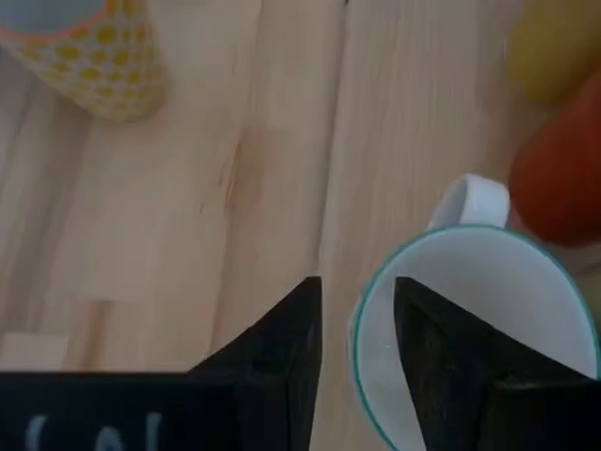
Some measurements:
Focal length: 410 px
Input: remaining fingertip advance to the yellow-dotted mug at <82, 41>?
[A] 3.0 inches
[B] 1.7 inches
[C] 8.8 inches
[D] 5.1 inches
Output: [D] 5.1 inches
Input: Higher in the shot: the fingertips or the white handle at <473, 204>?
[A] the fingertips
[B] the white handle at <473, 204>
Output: [B] the white handle at <473, 204>
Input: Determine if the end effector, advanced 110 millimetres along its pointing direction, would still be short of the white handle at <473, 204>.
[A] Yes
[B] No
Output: [B] No
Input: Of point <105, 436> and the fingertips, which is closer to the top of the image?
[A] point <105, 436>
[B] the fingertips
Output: [B] the fingertips
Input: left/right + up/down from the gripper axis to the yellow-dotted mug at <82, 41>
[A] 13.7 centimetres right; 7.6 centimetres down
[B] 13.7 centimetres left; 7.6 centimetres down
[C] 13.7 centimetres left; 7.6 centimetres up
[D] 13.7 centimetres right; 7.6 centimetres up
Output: [C] 13.7 centimetres left; 7.6 centimetres up
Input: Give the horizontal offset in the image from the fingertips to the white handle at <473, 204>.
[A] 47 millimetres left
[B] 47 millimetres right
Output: [B] 47 millimetres right
